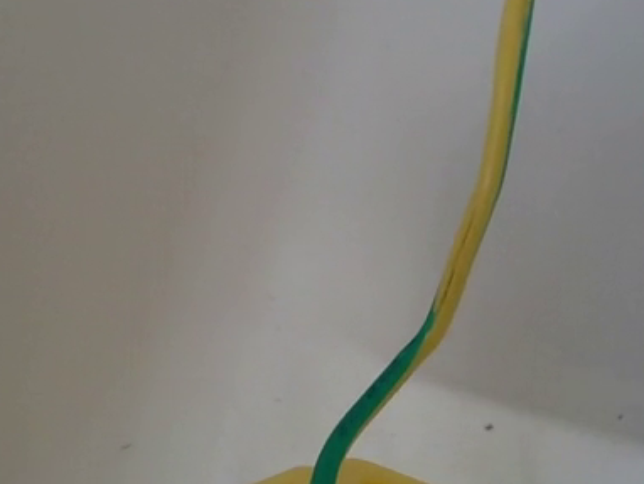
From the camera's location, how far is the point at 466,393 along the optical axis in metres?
0.108

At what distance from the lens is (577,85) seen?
0.098 meters

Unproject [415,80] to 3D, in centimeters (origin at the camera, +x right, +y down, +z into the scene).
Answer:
(1.5, -2.6, 10.5)

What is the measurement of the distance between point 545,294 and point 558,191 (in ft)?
0.053

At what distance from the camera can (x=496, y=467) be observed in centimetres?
10.8

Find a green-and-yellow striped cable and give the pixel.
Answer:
(498,161)

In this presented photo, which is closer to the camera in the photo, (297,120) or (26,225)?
(297,120)

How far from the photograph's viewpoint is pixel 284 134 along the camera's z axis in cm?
11.1

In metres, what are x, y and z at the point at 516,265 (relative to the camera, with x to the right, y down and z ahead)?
(0.031, 0.004, 0.104)

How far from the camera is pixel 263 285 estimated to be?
115mm

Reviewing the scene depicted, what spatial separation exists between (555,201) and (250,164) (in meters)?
0.050

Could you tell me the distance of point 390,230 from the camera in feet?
0.359

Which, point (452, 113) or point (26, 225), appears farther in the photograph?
point (26, 225)

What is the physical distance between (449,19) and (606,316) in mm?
52

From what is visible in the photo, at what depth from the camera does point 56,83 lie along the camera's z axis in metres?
0.126

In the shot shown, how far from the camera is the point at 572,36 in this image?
3.85 inches

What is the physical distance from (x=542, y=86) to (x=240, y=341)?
0.217ft
